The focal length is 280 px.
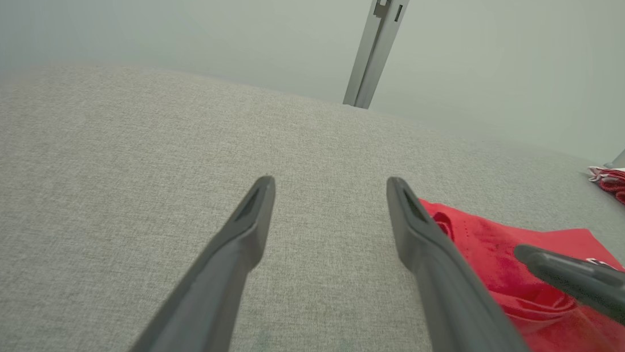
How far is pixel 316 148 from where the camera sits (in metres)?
0.307

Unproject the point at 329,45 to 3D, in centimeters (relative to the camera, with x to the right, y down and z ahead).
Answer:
(4.1, -31.2, 65.2)

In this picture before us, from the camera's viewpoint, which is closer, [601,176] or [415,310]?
[415,310]

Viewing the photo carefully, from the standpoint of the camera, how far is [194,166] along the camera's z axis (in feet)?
0.813

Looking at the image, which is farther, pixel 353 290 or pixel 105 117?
pixel 105 117

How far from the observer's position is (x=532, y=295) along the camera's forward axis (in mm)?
176

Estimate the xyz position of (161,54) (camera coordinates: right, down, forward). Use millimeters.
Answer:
(-355, -287, 652)

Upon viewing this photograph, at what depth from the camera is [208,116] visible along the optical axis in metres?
0.315

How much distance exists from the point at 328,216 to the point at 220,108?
0.640 ft

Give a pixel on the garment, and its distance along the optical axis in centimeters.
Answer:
[499,253], 19.0 centimeters

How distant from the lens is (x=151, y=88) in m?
0.345

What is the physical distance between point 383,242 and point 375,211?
0.104 feet

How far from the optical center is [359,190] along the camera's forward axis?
267mm

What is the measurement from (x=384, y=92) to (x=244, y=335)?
69.6cm

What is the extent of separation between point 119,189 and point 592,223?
0.503 meters

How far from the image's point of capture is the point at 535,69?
2.293 feet

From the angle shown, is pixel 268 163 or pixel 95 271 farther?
pixel 268 163

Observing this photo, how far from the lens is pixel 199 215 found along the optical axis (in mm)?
211
